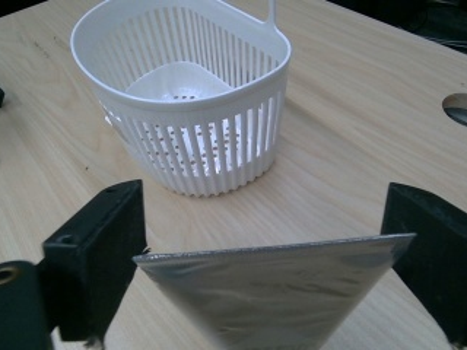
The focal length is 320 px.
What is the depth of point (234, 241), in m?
0.227
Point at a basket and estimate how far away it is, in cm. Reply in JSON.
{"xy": [183, 61], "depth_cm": 30.8}
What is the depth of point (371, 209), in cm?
23.6
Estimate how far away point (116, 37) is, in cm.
25.8
